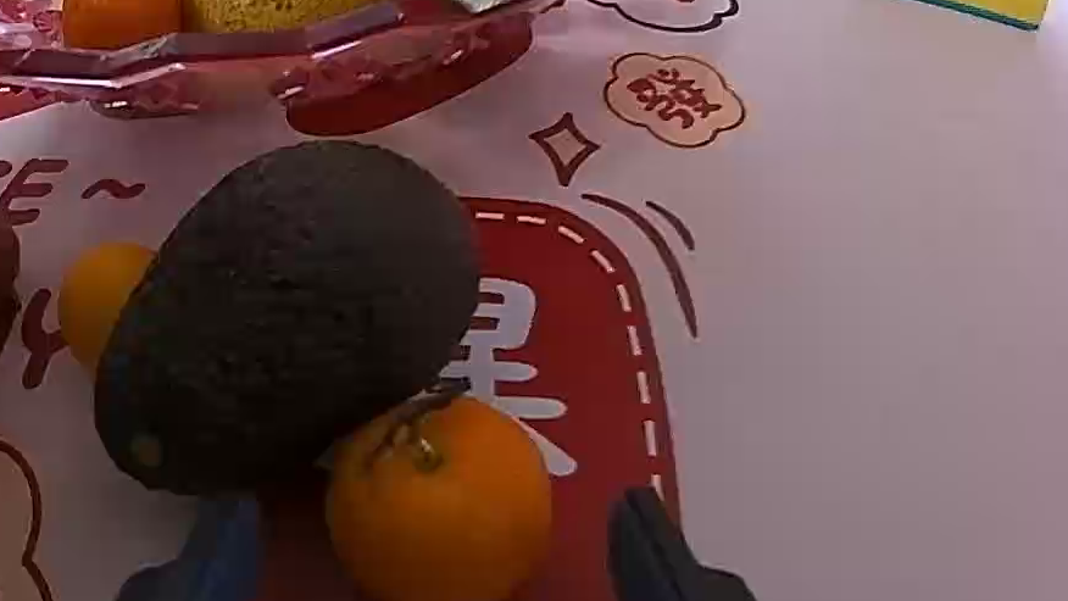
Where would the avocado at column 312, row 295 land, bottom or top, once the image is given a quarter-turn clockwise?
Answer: top
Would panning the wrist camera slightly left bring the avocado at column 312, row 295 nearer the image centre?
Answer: yes
